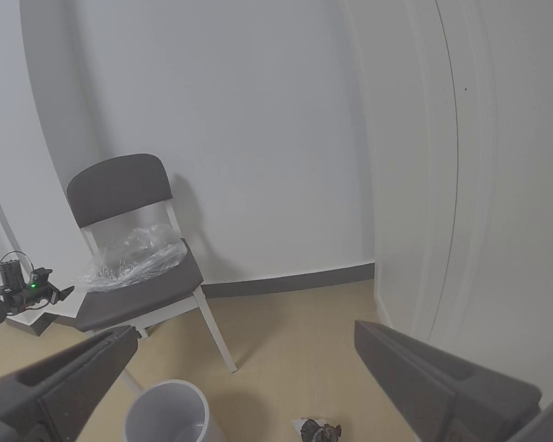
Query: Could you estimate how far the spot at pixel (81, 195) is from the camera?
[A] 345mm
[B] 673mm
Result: [B] 673mm
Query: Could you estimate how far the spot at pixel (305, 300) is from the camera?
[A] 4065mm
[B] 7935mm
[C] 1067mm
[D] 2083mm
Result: [C] 1067mm
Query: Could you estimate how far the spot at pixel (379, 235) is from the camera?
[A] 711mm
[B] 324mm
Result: [A] 711mm
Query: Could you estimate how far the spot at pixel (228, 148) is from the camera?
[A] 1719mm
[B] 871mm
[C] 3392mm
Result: [B] 871mm
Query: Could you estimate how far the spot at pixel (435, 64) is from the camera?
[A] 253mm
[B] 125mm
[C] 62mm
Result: [A] 253mm
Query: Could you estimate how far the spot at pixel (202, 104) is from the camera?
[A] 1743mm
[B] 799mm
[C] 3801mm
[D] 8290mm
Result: [B] 799mm
